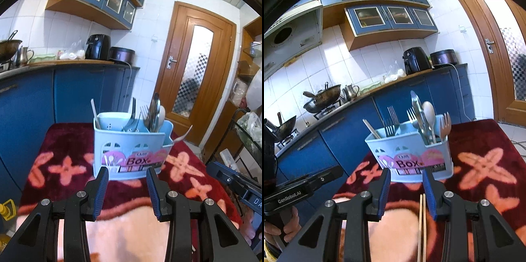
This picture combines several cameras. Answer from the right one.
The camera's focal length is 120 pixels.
Operator: Guess how far the spot at pixel <348, 72> is from the lens. Answer in a sentence.
Robot: Measured from the camera, the spot at pixel <348, 72> is 1.079 m away.
Operator: What depth would a depth sensor at the camera report for the light blue utensil box seen at <415, 153>? Answer in a sentence.
Robot: From the lens, the light blue utensil box seen at <415, 153> is about 0.256 m away.
Operator: What's farther from the viewpoint: the spot at pixel <390, 225> or the spot at pixel <476, 62>? Answer in a sentence.
Robot: For the spot at pixel <390, 225> versus the spot at pixel <476, 62>, the deeper object is the spot at pixel <476, 62>.
Operator: The spot at pixel <397, 126> is how far from the camera? Answer in a sentence.
Robot: From the look of it, the spot at pixel <397, 126> is 0.304 m from the camera.
